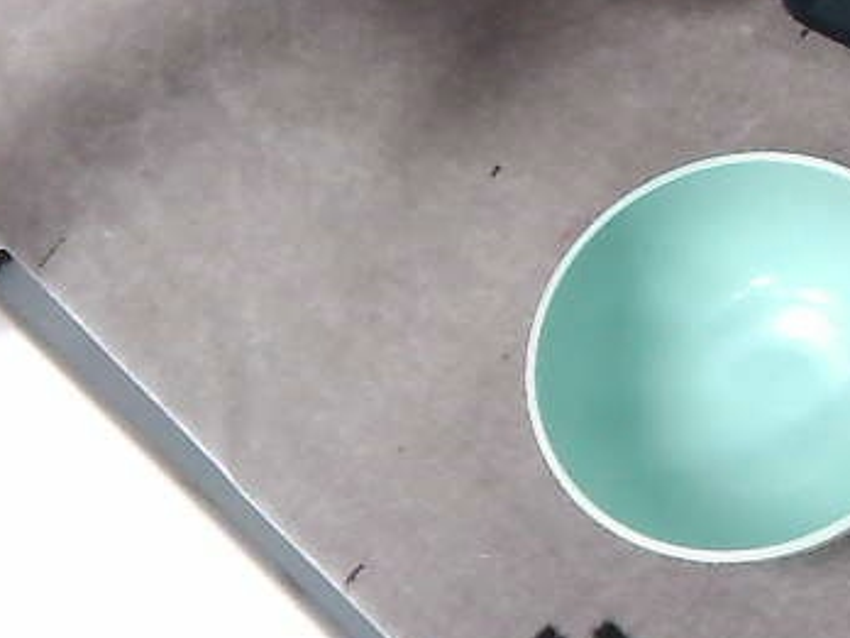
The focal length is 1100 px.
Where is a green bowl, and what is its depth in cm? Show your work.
Pixel: (746, 345)
Edges: (744, 155), (744, 558)
Apparent span = 558 - 155 = 403 px
Actual span ≈ 12.1 cm
Distance = focal length · actual span / apparent span = 1100 · 12.1 / 403 = 33.0 cm
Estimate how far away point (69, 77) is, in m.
0.517
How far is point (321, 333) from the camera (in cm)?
41.9
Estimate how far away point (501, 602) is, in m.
0.358
